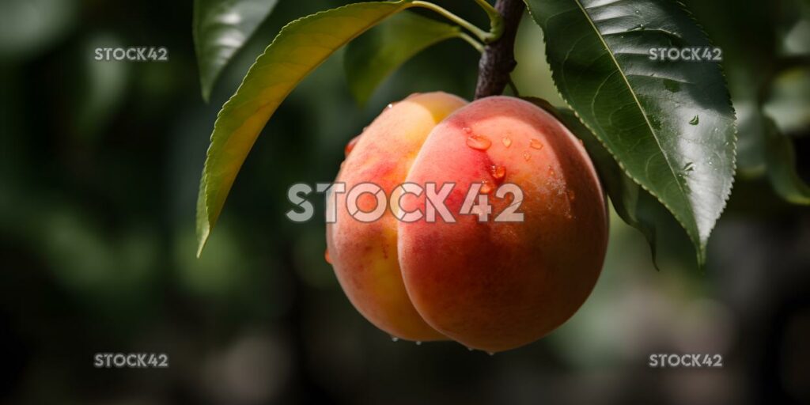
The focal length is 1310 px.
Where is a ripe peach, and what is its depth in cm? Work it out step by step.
Location: (466, 248)
Edges: (327, 232), (607, 217)
Apparent span = √((607 − 327)² + (232 − 217)²) = 280 px
True span ≈ 7.3 cm
Depth = focal length × true span ÷ apparent span = 1310 × 7.3 ÷ 280 = 34.2 cm
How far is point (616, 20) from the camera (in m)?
0.341
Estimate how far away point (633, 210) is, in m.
0.365
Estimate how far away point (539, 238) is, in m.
0.334
